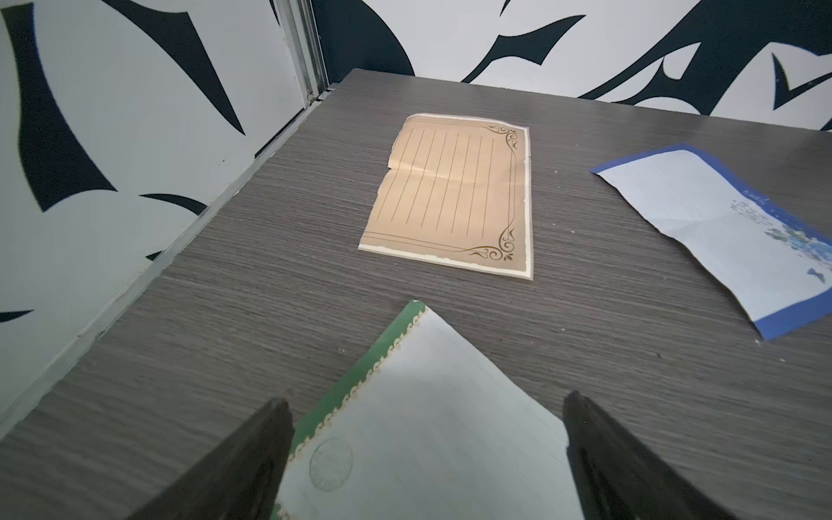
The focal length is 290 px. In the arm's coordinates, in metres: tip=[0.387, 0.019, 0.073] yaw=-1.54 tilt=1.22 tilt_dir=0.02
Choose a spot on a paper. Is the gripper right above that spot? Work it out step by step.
Paper: pixel (452, 208)
Going straight down, the gripper lands at: (421, 450)
Offset right in the image ≈ 0.025 m
Offset up in the image ≈ 0.157 m
Image right, in the arm's axes = (cos(yaw), sin(yaw)) = (cos(-1.54), sin(-1.54)) = (0.031, -1.000)
Image up, in the arm's axes = (-sin(yaw), cos(yaw)) = (1.000, 0.031)
Move = offset right · image right + offset up · image up = 0.025 · (0.031, -1.000) + 0.157 · (1.000, 0.031) = (0.158, -0.020) m
Target = tip + move = (0.387, 0.019) + (0.158, -0.020) = (0.545, -0.001) m
Distance to move = √(0.158² + (-0.020)²) = 0.159 m
Lined up (within 0.02 m)? 0.159 ≥ 0.02, so no
